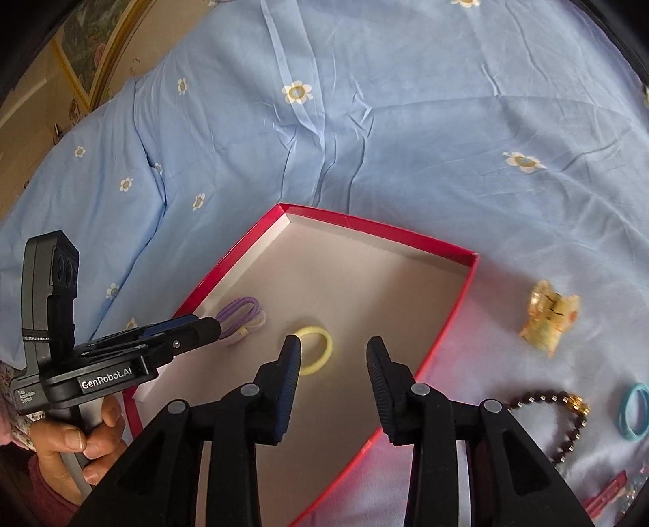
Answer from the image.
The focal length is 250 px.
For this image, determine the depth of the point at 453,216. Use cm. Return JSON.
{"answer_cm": 17.9}
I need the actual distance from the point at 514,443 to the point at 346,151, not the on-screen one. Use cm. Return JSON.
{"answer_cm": 36.0}
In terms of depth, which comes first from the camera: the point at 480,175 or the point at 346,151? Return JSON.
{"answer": "point at 480,175"}
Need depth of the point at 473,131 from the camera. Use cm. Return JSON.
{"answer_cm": 22.7}
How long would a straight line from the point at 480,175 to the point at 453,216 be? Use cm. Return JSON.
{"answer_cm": 6.9}
